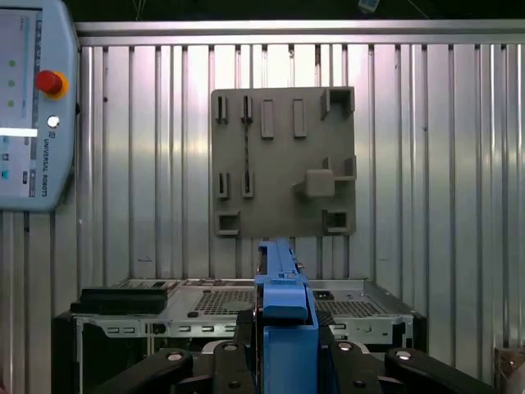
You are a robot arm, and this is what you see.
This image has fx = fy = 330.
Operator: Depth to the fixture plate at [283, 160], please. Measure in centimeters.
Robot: 47.6
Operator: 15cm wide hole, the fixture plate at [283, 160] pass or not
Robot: no
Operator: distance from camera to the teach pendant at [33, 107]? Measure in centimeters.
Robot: 45.1
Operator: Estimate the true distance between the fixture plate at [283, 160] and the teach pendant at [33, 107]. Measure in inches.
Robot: 14.2
